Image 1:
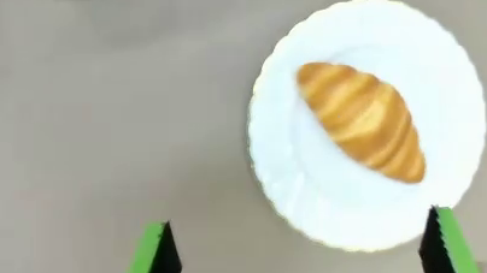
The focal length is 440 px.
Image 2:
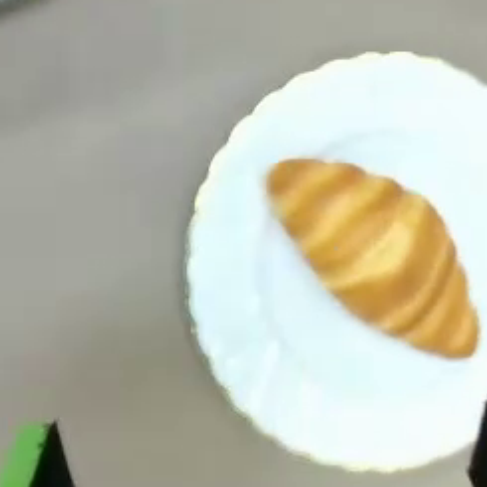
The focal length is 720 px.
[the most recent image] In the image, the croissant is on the right.
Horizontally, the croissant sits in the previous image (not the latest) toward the right.
